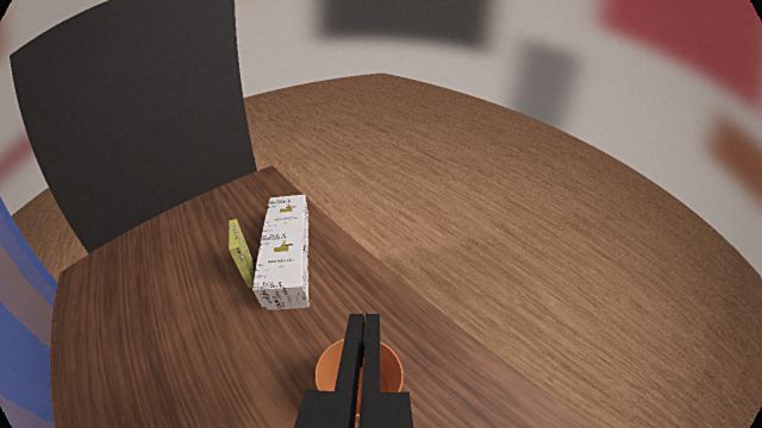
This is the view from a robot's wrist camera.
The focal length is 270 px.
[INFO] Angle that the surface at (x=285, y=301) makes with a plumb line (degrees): 0
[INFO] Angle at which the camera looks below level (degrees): 39
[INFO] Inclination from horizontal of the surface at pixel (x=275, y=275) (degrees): 0
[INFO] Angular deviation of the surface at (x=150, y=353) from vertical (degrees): 90
